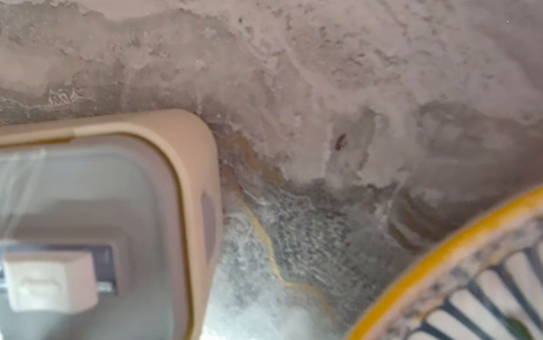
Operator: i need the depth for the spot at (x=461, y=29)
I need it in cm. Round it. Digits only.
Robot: 14
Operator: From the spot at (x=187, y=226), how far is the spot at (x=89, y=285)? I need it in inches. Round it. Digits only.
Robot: 1
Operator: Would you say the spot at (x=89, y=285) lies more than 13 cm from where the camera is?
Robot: no
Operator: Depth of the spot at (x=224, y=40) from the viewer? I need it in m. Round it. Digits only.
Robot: 0.13
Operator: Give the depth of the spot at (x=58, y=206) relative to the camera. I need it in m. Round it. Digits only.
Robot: 0.08
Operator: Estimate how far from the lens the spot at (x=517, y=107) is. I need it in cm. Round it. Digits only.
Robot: 14
